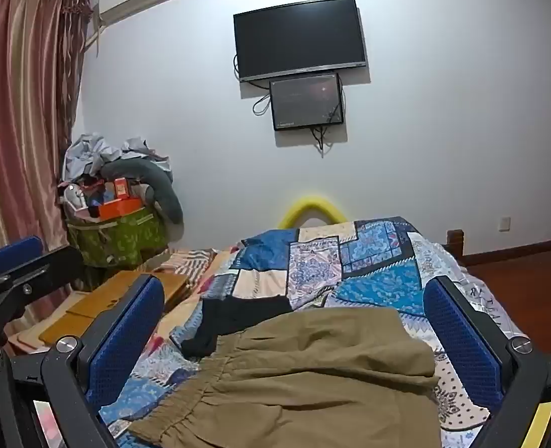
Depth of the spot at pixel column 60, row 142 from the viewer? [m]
1.79
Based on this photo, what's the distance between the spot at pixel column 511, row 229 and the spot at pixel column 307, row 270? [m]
1.58
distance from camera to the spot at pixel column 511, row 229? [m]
1.62
